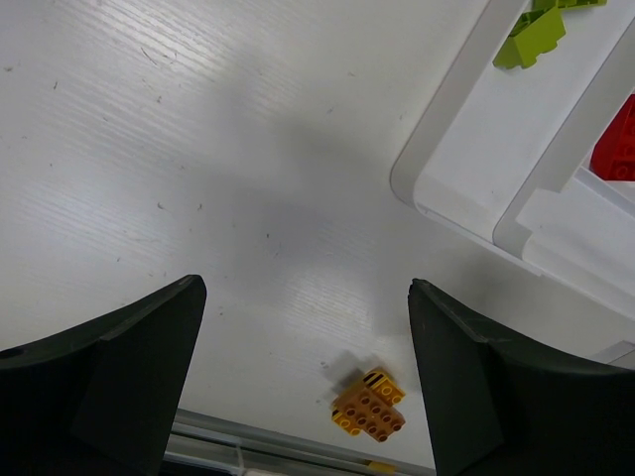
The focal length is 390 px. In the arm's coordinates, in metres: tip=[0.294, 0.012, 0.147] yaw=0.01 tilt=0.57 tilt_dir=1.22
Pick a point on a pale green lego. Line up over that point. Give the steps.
Pale green lego: at (539, 29)
Where the gripper would land: (267, 199)
Gap right in the picture ≈ 0.168 m
Gap up in the picture ≈ 0.109 m
Picture right, in the arm's axes = (cos(yaw), sin(yaw)) = (cos(0.01), sin(0.01)) = (1.000, 0.010)
Picture up, in the arm's axes = (-sin(yaw), cos(yaw)) = (-0.010, 1.000)
Move = gap right × picture right + gap up × picture up = 0.168 × (1.000, 0.010) + 0.109 × (-0.010, 1.000) = (0.167, 0.111) m
Target = tip + move = (0.294, 0.012) + (0.167, 0.111) = (0.461, 0.123) m
Length of the move = √(0.167² + 0.111²) = 0.201 m
Lined up to begin with (within 0.02 m)? 0.201 ≥ 0.02, so no
